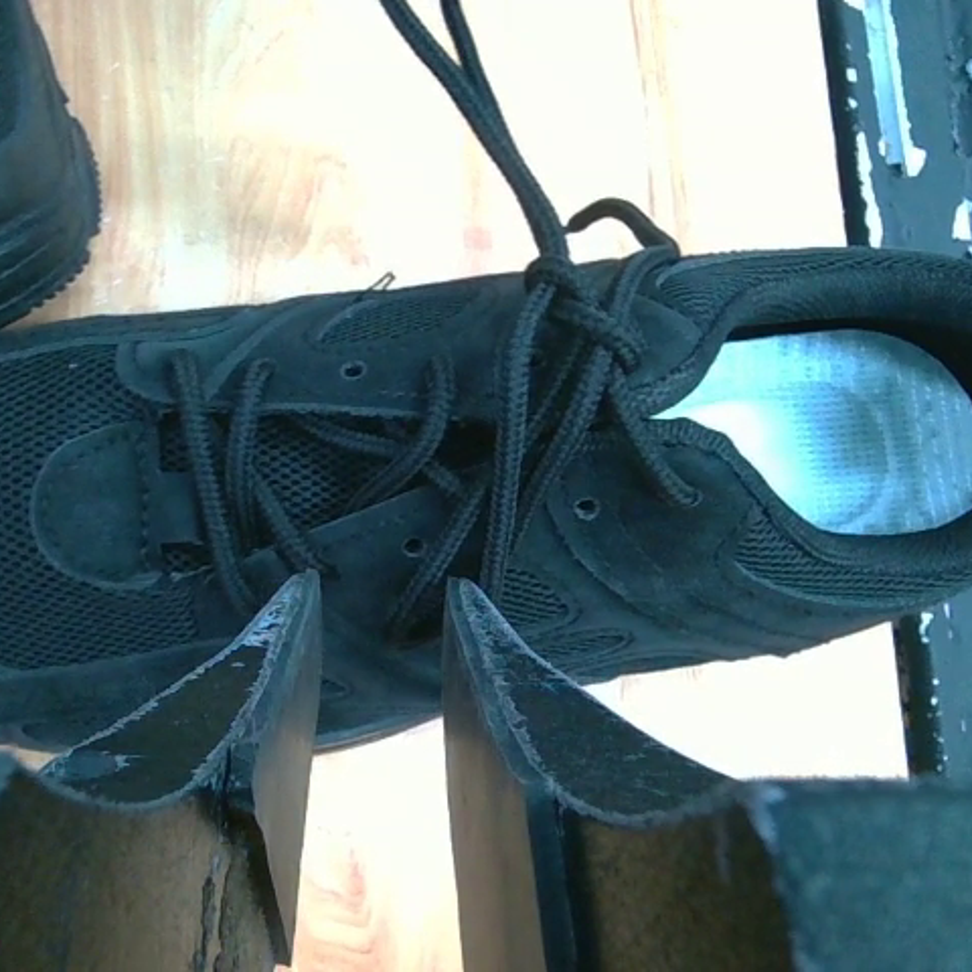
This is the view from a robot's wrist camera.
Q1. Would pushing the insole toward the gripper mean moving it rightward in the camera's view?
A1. no

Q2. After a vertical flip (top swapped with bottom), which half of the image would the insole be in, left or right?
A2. right

